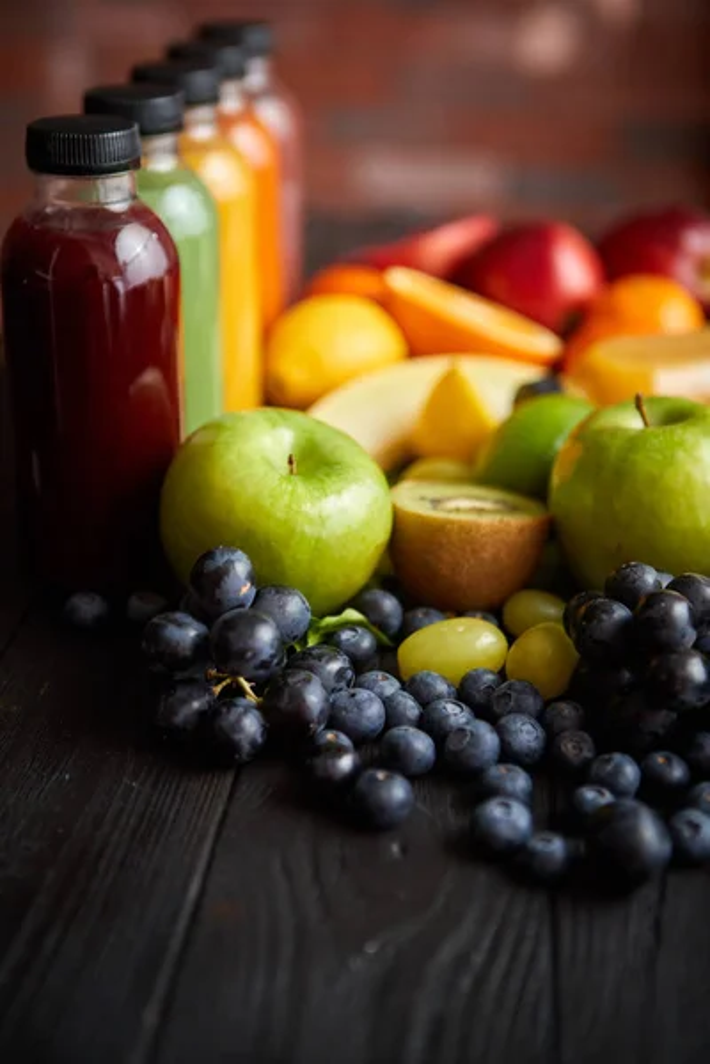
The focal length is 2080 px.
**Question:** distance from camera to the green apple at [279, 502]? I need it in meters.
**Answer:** 0.719 m

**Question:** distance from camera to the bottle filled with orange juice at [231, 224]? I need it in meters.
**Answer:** 0.873 m

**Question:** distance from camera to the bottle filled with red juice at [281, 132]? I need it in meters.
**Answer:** 1.022 m

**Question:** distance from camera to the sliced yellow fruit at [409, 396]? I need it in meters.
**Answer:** 0.873 m

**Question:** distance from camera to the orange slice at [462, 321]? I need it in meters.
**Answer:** 0.936 m

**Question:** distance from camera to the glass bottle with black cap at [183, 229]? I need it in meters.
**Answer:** 0.796 m

